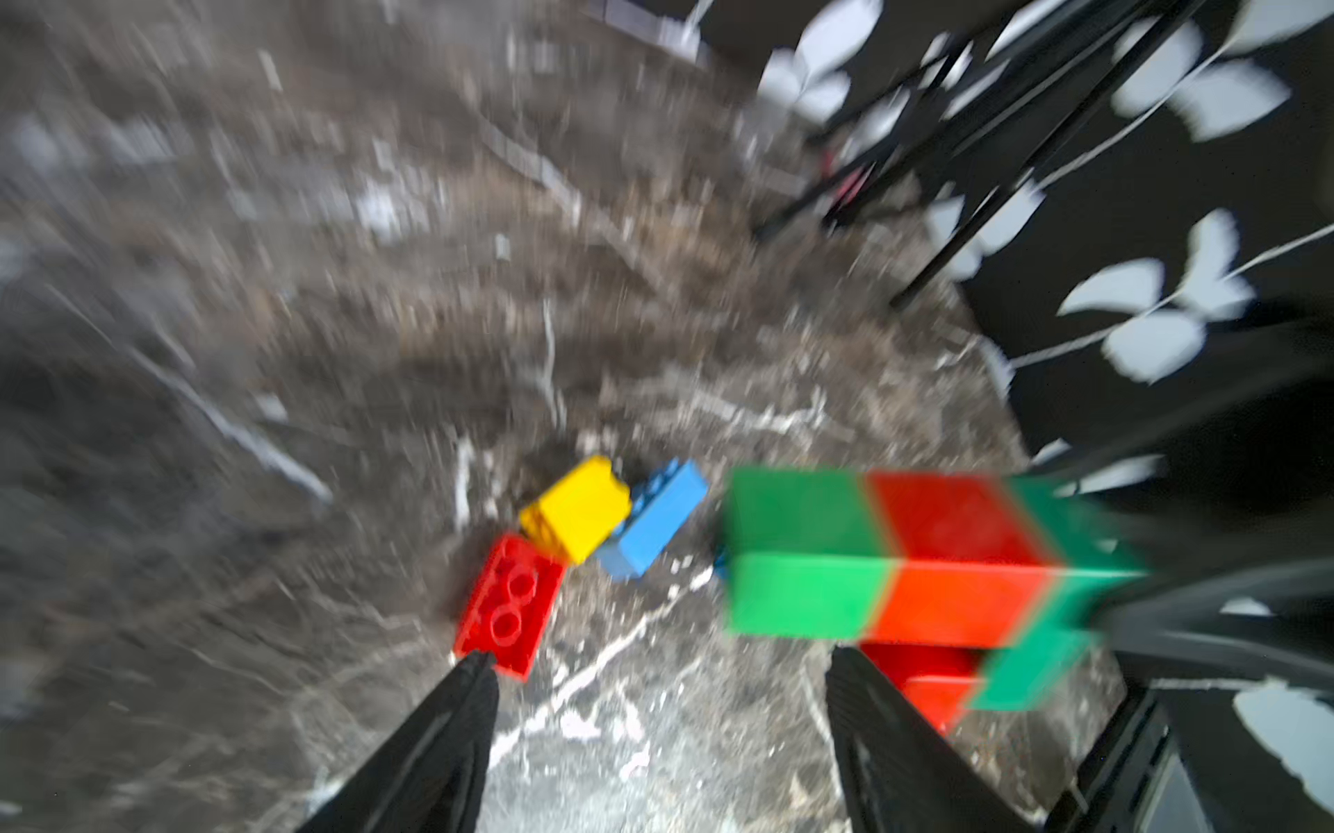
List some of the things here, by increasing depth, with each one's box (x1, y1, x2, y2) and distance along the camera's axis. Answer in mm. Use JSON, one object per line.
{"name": "red toy brick", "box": [865, 473, 1062, 648], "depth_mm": 113}
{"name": "green toy brick", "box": [725, 469, 897, 639], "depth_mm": 114}
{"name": "red toy brick", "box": [859, 642, 983, 734], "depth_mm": 133}
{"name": "green toy brick", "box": [971, 477, 1145, 710], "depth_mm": 134}
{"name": "red toy brick", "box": [454, 534, 566, 682], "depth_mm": 205}
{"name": "yellow toy brick", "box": [520, 456, 632, 566], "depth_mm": 223}
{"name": "blue toy brick", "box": [596, 460, 708, 581], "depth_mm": 247}

